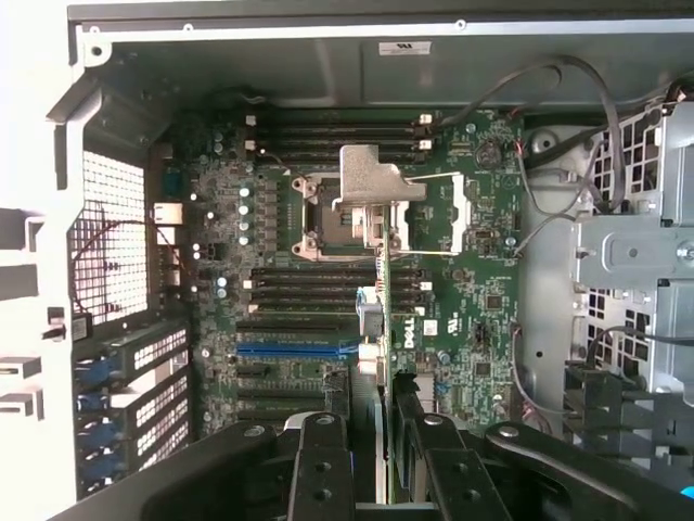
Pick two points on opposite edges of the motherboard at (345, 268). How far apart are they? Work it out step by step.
Actual size ~ 28.0 cm
Edge pixels: (191, 273), (517, 264)
Size in the image = sqrt((517 - 191)**2 + (273 - 264)**2) = 326 px
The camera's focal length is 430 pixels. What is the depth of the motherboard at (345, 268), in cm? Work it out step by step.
Depth = focal length * actual size / size in the image = 430 * 28.0 / 326 = 36.9 cm
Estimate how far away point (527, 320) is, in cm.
37.9
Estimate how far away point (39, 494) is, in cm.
41.2
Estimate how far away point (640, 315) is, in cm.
29.8
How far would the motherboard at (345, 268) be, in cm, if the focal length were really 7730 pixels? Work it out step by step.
Depth = focal length * actual size / size in the image = 7730 * 28.0 / 326 = 663.9 cm
